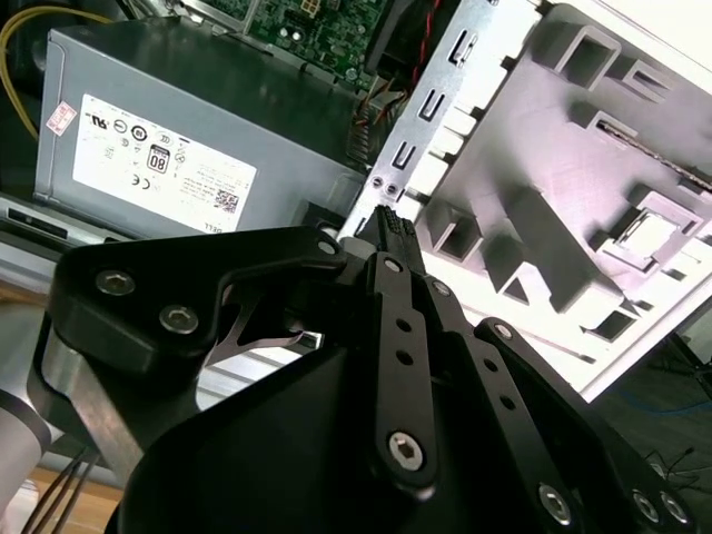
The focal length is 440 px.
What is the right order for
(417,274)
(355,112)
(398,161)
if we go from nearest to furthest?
(417,274) < (398,161) < (355,112)

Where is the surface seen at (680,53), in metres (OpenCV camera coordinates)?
(0.229, -0.148, 0.306)

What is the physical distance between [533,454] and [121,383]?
6.9cm

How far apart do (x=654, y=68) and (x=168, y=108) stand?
309 millimetres

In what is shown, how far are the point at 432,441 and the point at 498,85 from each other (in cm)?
31.6

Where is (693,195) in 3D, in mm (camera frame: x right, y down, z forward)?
(277, -57, 355)

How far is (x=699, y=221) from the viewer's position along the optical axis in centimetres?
35.7

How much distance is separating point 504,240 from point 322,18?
0.756 feet

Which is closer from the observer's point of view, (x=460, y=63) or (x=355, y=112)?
(x=460, y=63)

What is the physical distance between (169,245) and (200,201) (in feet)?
0.412

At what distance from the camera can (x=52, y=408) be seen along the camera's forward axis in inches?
3.29

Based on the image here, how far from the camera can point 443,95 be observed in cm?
16.5

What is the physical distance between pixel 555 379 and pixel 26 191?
0.798ft

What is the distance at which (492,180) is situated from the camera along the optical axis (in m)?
0.358

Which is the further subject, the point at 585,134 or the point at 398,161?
the point at 585,134

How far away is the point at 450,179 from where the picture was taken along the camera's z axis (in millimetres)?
360

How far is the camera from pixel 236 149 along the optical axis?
0.195m

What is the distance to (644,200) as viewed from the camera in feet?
1.146

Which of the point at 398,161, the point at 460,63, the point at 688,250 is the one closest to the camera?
the point at 460,63

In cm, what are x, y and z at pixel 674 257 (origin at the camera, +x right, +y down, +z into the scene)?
(29.2, -0.6, 39.7)

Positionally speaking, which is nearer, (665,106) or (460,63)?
(460,63)

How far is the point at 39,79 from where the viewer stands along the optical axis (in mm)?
326

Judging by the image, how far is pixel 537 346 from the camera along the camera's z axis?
1.507 feet
